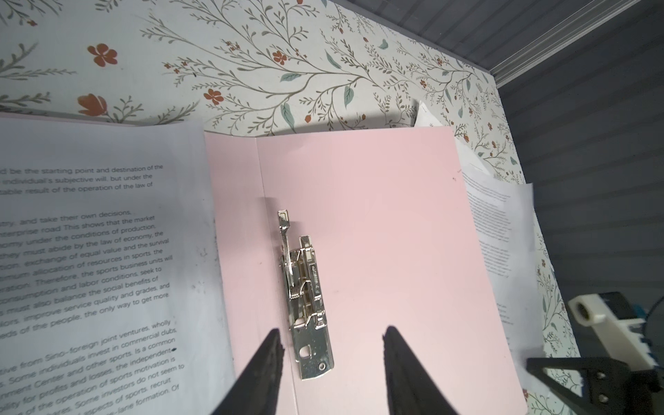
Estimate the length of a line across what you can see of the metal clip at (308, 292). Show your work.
True size ≈ 2.9 cm
Endpoints: (286, 296), (320, 290)
Size in the image = sqrt((320 - 286)^2 + (296 - 290)^2) = 35 px
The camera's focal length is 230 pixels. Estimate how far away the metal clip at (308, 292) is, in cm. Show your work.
Distance = focal length * true size / size in the image = 230 * 2.9 / 35 = 19.1 cm
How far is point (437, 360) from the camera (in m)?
0.240
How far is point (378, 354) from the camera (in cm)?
22.6
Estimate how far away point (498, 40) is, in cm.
52.3
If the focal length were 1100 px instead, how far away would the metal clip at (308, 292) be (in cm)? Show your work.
Distance = focal length * true size / size in the image = 1100 * 2.9 / 35 = 91.1 cm
